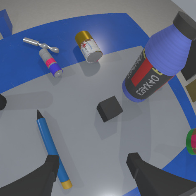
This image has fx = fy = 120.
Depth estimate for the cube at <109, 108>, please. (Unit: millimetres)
176

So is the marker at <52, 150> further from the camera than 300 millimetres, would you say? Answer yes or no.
no

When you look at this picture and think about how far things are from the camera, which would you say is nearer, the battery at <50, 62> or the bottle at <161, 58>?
bottle

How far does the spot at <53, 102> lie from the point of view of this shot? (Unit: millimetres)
193

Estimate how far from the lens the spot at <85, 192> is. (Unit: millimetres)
150

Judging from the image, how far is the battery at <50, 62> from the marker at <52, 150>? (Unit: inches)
5.6

